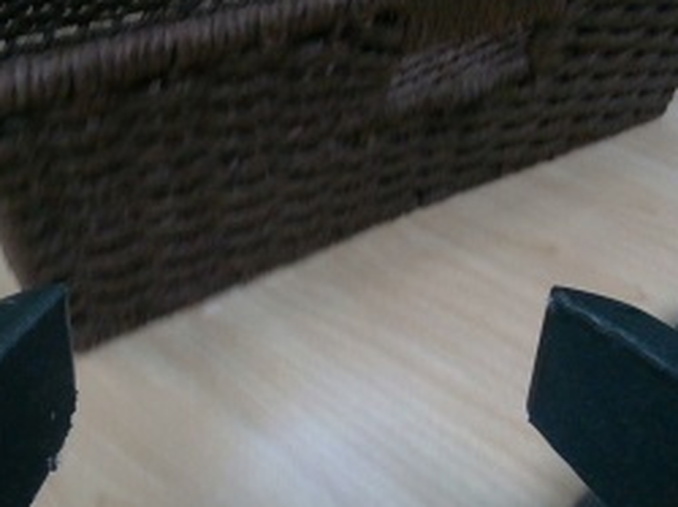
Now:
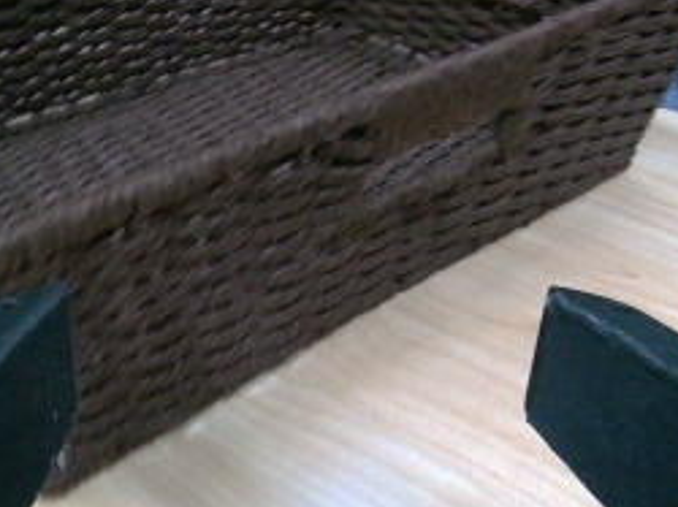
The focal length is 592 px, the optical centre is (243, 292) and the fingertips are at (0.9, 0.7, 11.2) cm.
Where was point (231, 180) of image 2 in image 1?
[263, 45]
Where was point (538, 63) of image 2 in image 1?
out of view
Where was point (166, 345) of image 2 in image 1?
[191, 214]
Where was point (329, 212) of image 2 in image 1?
[355, 102]
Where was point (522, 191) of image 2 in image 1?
[549, 119]
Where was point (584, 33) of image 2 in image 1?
out of view
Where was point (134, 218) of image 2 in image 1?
[171, 69]
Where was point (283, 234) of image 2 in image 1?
[309, 117]
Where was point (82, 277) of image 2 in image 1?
[119, 124]
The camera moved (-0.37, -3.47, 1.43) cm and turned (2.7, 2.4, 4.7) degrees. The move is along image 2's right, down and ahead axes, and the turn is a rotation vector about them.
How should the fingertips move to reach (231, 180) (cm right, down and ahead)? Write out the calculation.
Same point in image 1: (263, 45)
Lens distortion: small
Without the rotation = (263, 45) rotated by (-2.7, -2.4, -4.7) degrees = (219, 77)
Shift in y = 77 − 180 = -103 px
Pixels from centre = 77 − 292 = -215 px
Depth = (focal length × move down − pixels from centre × move ahead) ÷ shift = (592 × (-3.47) − (-215) × 1.43) ÷ (-103) = (-2054.24 − (-307.45)) ÷ (-103) = -1746.79 ÷ (-103) = 17.0 cm
Right of the camera = (x − centre x) × depth ÷ focal length = (231 − 243) × 17.0 ÷ 592 = -0.3 cm
Down from the camera = (y − centre y) × depth ÷ focal length = (180 − 292) × 17.0 ÷ 592 = -3.2 cm
From the fingertips = (right, down, depth) − fingertips = (-0.3, -3.2, 17.0) − (0.9, 0.7, 11.2) = (-1.2, -3.9, 5.8) cm
Would the fingertips close on that exact spot? no
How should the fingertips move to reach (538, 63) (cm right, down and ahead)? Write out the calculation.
Same point in image 1: out of view, so can't triangulate
Depth ≈ 22.5 cm
Right of the camera = (x − centre x) × depth ÷ focal length = (538 − 243) × 22.5 ÷ 592 = 11.2 cm
Down from the camera = (y − centre y) × depth ÷ focal length = (63 − 292) × 22.5 ÷ 592 = -8.7 cm
From the fingertips = (right, down, depth) − fingertips = (11.2, -8.7, 22.5) − (0.9, 0.7, 11.2) = (10.3, -9.4, 11.3) cm
Would the fingertips close on that exact spot? no
